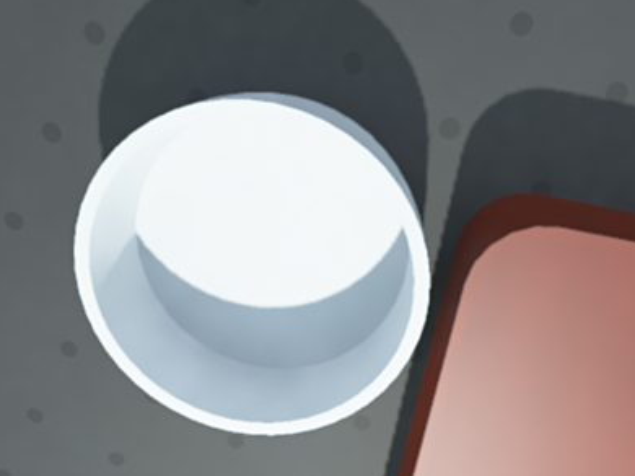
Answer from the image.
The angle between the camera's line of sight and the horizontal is 70°.
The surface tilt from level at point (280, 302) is 0°.
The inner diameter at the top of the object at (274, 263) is 9.7 cm.
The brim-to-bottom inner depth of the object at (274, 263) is 3.3 cm.
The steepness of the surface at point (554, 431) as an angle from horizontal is 0°.
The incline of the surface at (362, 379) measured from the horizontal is 88°.
